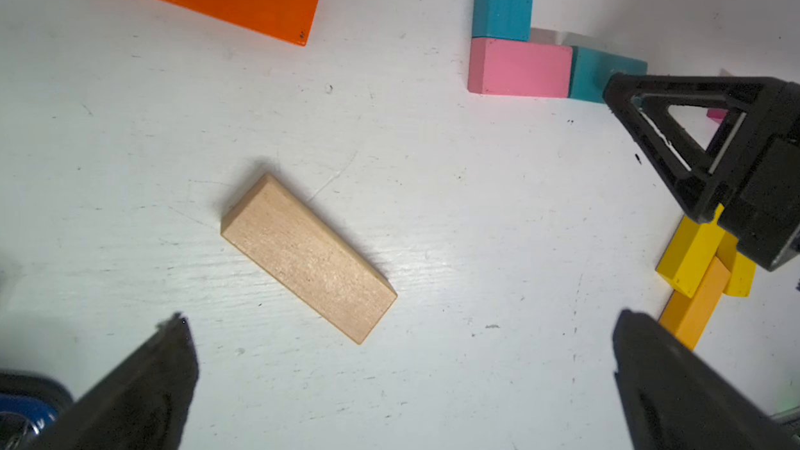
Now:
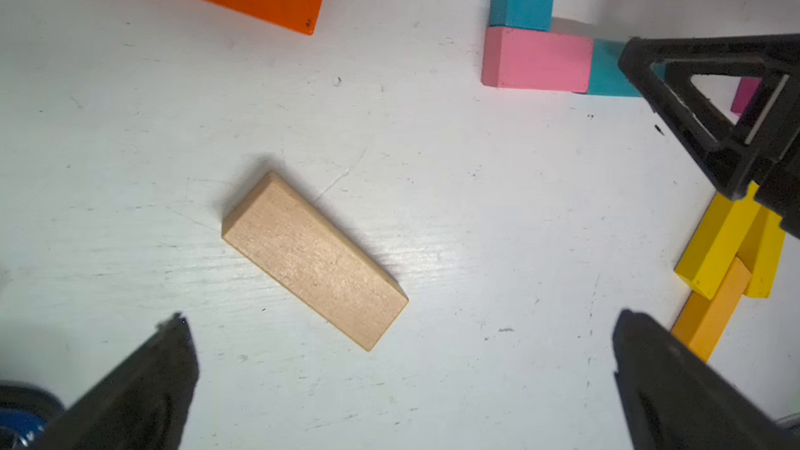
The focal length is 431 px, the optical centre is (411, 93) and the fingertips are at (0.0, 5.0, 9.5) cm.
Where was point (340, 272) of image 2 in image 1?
[332, 268]
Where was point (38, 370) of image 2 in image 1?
[49, 361]
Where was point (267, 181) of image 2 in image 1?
[263, 182]
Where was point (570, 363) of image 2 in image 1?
[555, 360]
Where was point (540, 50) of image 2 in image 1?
[521, 60]
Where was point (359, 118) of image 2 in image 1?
[350, 124]
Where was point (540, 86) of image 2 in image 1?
[522, 93]
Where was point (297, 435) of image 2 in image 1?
[291, 427]
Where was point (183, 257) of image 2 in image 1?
[184, 254]
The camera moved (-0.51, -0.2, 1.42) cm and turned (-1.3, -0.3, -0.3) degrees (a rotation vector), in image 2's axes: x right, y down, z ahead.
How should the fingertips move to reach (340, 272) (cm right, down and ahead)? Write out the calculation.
Same point in image 1: (332, 268)
Lens distortion: small
Without the rotation = (332, 268) rotated by (1.3, 0.3, 0.3) degrees = (334, 256)
Parallax in y = 256 − 272 = -16 px
Pixels from centre = 256 − 93 = 163 px
Depth = (focal length × move down − pixels from centre × move ahead) ÷ parallax = (431 × (-0.2) − 163 × 1.42) ÷ (-16) = (-86.2 − 231.46) ÷ (-16) = -317.66 ÷ (-16) = 19.9 cm
Right of the camera ≈ -3.3 cm
Down from the camera ≈ 7.7 cm
Offset = (right, down, depth) − fingertips = (-3.3, 7.7, 19.9) − (0.0, 5.0, 9.5) = (-3.3, 2.7, 10.4) cm
Between the fingers? no
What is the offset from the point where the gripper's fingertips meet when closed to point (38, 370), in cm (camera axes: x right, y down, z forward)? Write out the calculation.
Same point in image 1: (49, 361)
Lens distortion: small, but non-square pixels can throw off triangulation
Depth by eye ≈ 16.5 cm
Right of the camera ≈ -14.3 cm
Down from the camera ≈ 10.0 cm
Offset = (right, down, depth) − fingertips = (-14.3, 10.0, 16.5) − (0.0, 5.0, 9.5) = (-14.3, 5.0, 7.0) cm
Between the fingers? no
